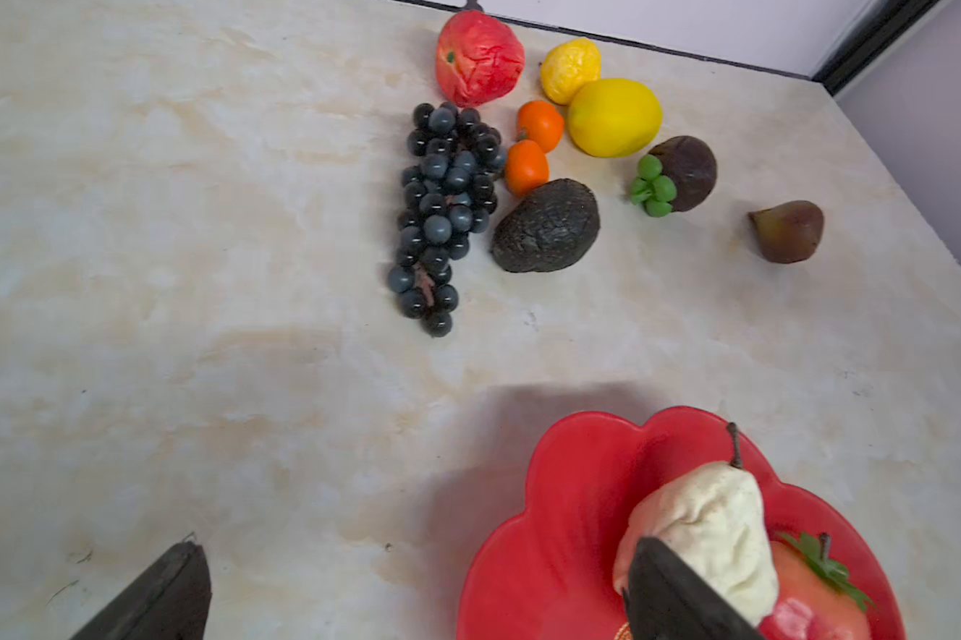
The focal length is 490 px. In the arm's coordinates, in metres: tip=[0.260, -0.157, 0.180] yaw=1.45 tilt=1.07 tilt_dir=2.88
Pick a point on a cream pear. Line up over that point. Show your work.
Cream pear: at (710, 519)
Spot straight below the gripper: (323, 611)
Offset right in the picture ≈ 0.176 m
Offset up in the picture ≈ 0.034 m
Picture right, in the arm's axes = (cos(yaw), sin(yaw)) = (cos(1.45), sin(1.45)) = (0.121, 0.993)
Picture up, in the arm's axes = (-sin(yaw), cos(yaw)) = (-0.993, 0.121)
Move = offset right × picture right + offset up × picture up = 0.176 × (0.121, 0.993) + 0.034 × (-0.993, 0.121) = (-0.012, 0.179) m
Target = tip + move = (0.260, -0.157) + (-0.012, 0.179) = (0.248, 0.022) m
Distance to move = √((-0.012)² + 0.179²) = 0.179 m
Lined up to begin with (within 0.02 m)? 0.179 ≥ 0.02, so no
